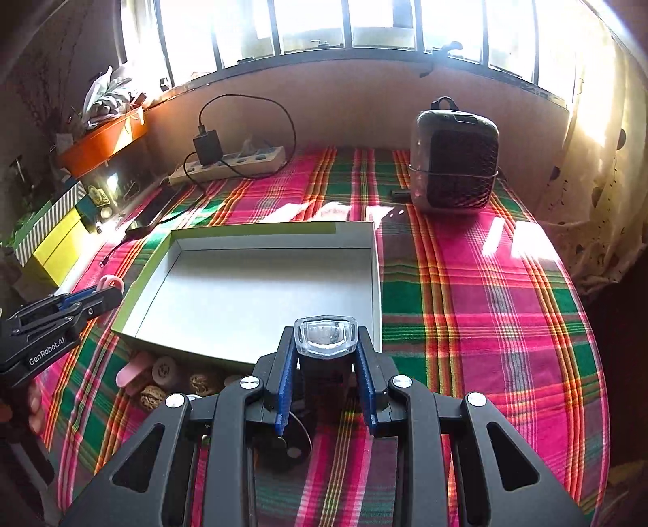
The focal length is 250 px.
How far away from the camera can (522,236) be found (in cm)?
25.1

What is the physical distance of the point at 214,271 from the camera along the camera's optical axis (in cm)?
25.4

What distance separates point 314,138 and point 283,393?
20.11 inches

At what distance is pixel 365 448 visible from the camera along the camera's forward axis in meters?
0.133

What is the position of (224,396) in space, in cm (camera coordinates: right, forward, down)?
(-3.0, 6.7, 3.9)

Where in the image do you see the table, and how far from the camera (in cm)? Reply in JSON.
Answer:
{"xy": [466, 304], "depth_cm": 19.9}

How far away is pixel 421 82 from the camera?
0.340 m

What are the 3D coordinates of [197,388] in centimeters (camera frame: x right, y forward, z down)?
(-8.7, 14.4, 8.1)

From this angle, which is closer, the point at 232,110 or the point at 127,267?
the point at 127,267

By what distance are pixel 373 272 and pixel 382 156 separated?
1.016 ft

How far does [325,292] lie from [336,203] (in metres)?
0.144

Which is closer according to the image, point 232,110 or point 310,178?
point 310,178

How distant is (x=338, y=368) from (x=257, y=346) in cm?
11.0

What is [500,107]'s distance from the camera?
0.324m

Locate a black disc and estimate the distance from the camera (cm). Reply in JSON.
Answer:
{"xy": [284, 446], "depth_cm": 12.6}

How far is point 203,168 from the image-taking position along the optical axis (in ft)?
1.406

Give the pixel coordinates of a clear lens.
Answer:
(326,335)

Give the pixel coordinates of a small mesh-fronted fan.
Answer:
[454,162]

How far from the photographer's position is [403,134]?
431 millimetres

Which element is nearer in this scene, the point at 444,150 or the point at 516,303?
the point at 516,303

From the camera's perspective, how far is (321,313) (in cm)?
20.8

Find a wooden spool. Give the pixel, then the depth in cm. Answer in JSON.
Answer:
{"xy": [164, 371], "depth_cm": 16.0}
